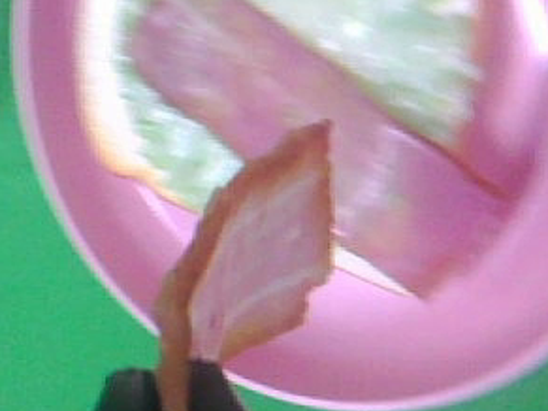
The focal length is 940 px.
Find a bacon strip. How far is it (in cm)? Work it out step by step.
Location: (417, 215)
Edges: (151, 6), (471, 260)
Size in the image = sqrt((471 - 151)**2 + (260 - 6)**2) = 409 px
Actual size ~ 12.7 cm
Distance = focal length * actual size / size in the image = 940 * 12.7 / 409 = 29.2 cm
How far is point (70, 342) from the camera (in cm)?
39.2
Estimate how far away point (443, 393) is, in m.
0.287
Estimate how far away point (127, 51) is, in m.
0.315
